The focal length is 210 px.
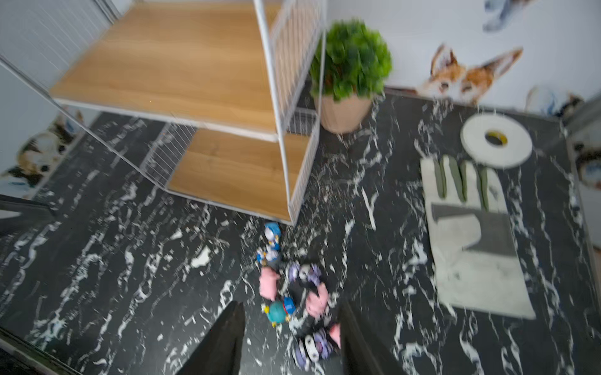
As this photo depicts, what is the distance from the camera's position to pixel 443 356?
325 millimetres

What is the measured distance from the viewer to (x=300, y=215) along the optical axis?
0.425 metres

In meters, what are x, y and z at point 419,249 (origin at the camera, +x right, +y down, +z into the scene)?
(0.214, 0.104, 0.389)

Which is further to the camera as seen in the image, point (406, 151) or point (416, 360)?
point (406, 151)

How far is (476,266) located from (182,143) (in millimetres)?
644

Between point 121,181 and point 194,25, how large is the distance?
0.393 metres

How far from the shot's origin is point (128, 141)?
523 millimetres

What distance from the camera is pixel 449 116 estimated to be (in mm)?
502

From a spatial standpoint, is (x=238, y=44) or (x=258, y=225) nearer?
(x=238, y=44)

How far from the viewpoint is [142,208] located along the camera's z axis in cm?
44.8

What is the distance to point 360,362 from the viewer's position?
0.073m

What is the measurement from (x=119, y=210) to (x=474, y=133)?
30.96 inches

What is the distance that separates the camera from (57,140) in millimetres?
552

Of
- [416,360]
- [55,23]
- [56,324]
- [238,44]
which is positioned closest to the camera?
[238,44]

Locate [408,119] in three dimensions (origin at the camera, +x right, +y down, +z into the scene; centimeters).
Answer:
(25.0, -14.8, 50.4)

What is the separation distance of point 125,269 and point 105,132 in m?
0.365

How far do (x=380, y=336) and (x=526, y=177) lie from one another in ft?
1.333

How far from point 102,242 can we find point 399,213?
60.5cm

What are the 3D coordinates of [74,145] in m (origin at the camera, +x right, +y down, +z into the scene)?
(-0.595, -0.104, 0.532)

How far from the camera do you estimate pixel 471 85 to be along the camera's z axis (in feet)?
1.659

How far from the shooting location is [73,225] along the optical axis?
0.440 metres

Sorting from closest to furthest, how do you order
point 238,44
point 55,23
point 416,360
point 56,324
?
point 238,44 < point 416,360 < point 56,324 < point 55,23
